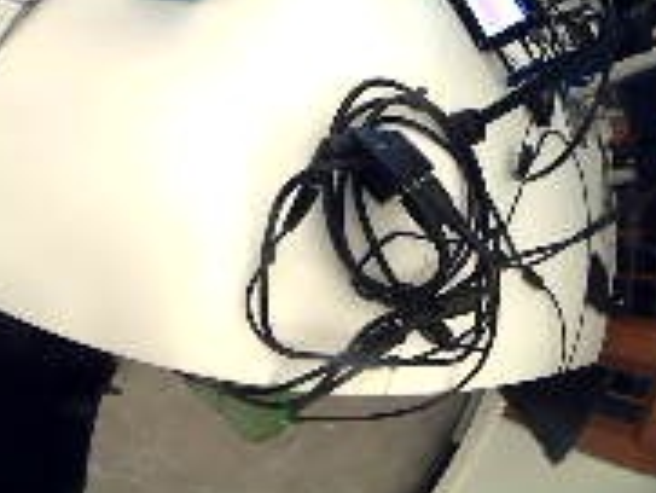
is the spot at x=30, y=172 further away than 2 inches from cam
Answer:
yes
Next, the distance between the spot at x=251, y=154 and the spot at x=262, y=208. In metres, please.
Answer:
0.033 metres
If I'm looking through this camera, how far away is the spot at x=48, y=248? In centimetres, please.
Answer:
10.2 centimetres
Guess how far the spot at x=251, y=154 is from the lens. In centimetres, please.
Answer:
15.1 centimetres
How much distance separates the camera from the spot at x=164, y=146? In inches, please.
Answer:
5.1 inches
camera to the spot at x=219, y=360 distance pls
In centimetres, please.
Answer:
14.4 centimetres
